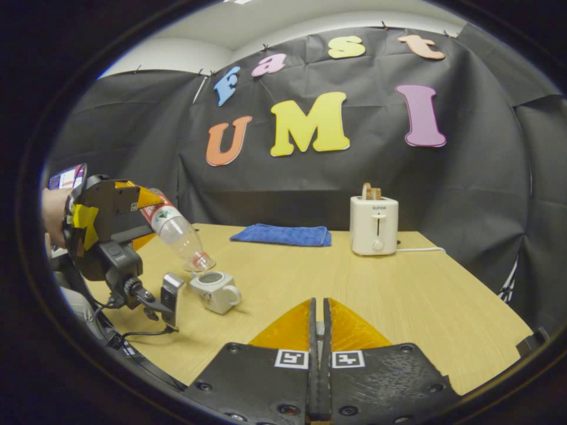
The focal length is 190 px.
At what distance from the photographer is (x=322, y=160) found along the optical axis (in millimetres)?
714

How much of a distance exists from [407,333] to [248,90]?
51.69 inches

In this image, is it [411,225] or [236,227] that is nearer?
[411,225]

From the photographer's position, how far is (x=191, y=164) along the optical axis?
1.074 m

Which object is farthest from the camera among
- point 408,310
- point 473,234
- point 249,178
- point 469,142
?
point 249,178

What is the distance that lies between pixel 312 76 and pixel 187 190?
3.453ft

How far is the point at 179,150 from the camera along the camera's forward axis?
112.9 cm

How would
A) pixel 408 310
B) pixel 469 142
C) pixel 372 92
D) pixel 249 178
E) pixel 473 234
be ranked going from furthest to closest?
pixel 249 178 → pixel 372 92 → pixel 473 234 → pixel 469 142 → pixel 408 310

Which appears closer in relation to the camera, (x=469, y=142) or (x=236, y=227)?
(x=469, y=142)

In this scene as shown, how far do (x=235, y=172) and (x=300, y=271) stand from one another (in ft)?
2.332

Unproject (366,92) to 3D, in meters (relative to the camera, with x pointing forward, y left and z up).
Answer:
(0.559, -0.297, 0.557)

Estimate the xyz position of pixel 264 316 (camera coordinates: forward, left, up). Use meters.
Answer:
(0.251, 0.039, -0.181)

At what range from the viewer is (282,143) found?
80.8 cm

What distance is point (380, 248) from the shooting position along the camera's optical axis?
433mm

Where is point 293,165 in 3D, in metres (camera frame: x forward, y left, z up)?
(0.785, -0.036, 0.228)

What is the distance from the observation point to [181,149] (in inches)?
44.31

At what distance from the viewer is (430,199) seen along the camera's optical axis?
0.522m

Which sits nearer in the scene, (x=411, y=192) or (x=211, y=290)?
(x=211, y=290)

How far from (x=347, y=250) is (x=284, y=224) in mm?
371

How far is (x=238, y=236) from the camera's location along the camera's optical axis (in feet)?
2.255

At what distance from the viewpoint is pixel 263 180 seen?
2.821 ft

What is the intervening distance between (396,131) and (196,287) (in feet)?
2.455

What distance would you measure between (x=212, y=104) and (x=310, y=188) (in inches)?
40.21
